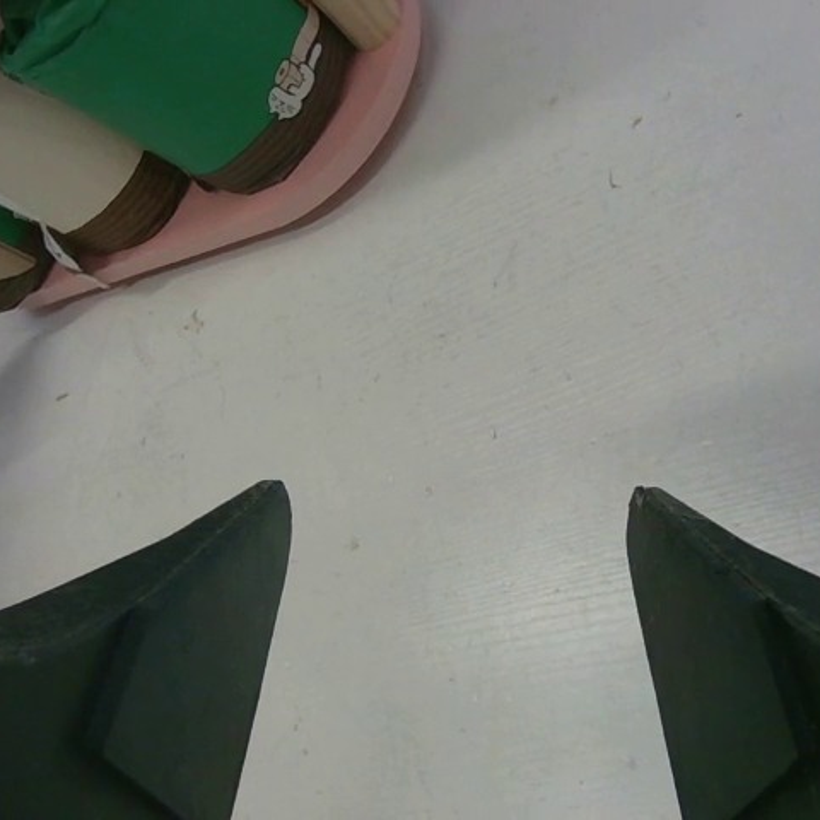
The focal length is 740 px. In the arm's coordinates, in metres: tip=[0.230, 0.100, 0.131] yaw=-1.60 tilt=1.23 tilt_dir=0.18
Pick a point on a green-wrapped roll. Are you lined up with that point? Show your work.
Green-wrapped roll: pixel (207, 76)
Going straight down, the gripper lands at: (652, 557)
Error right in the image ≈ -0.156 m
Error up in the image ≈ 0.208 m
Image right, in the arm's axes = (cos(yaw), sin(yaw)) = (cos(-1.60), sin(-1.60)) = (-0.029, -1.000)
Image up, in the arm's axes = (-sin(yaw), cos(yaw)) = (1.000, -0.029)
Move = error right × image right + error up × image up = -0.156 × (-0.029, -1.000) + 0.208 × (1.000, -0.029) = (0.213, 0.150) m
Goal = tip + move = (0.230, 0.100) + (0.213, 0.150) = (0.443, 0.250) m
Length of the move = √(0.213² + 0.150²) = 0.261 m
Lined up (within 0.02 m)? 0.261 ≥ 0.02, so no
